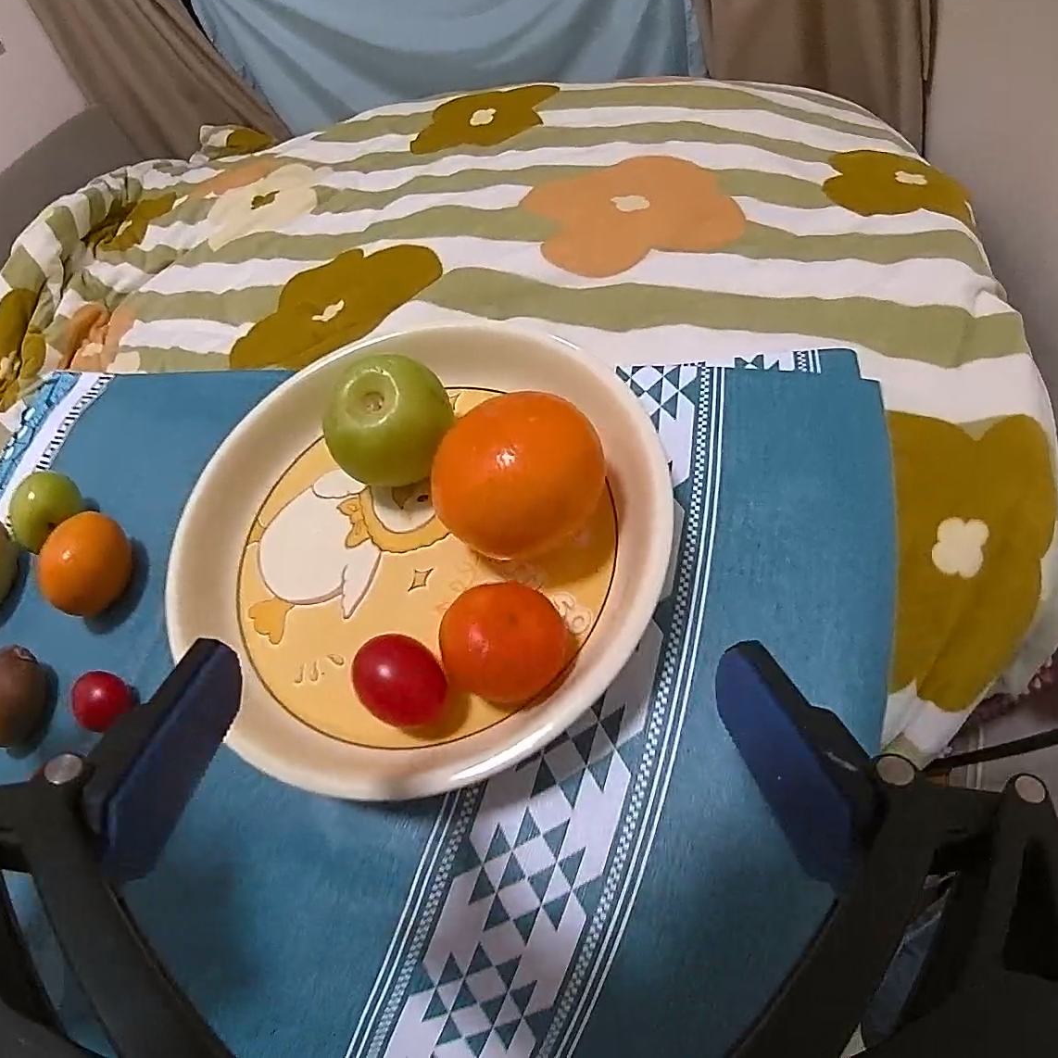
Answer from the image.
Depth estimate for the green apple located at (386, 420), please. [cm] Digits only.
20.6
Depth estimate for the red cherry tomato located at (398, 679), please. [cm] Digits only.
16.5
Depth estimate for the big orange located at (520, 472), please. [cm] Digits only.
17.2
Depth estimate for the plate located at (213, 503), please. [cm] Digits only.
23.6
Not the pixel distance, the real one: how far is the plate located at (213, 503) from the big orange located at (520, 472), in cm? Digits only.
14.7
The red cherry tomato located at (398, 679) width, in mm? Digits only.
34
